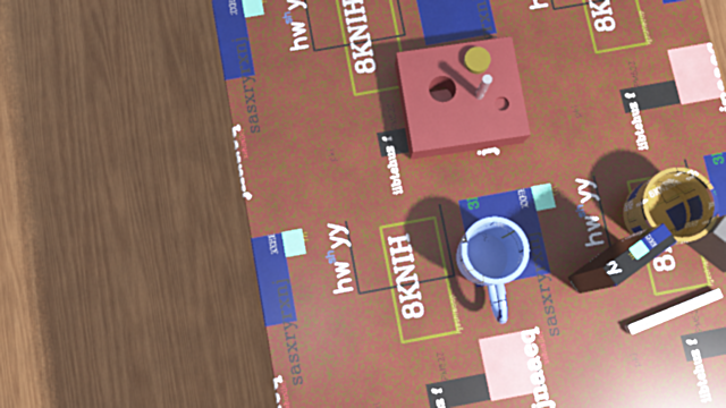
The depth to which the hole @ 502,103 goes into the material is 6 mm.
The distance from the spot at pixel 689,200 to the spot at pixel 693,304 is 120 mm.
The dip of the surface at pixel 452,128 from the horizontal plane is 0°.
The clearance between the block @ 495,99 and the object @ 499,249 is 93 mm.
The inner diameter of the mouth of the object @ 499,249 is 62 mm.
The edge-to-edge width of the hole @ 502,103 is 17 mm.
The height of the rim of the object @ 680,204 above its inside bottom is 70 mm.
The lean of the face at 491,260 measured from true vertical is 90°.
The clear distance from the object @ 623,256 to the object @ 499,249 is 64 mm.
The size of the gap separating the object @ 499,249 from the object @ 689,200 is 135 mm.
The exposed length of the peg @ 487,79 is 59 mm.
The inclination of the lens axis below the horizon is 80°.
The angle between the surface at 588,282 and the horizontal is 90°.
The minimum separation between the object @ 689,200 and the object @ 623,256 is 13 mm.
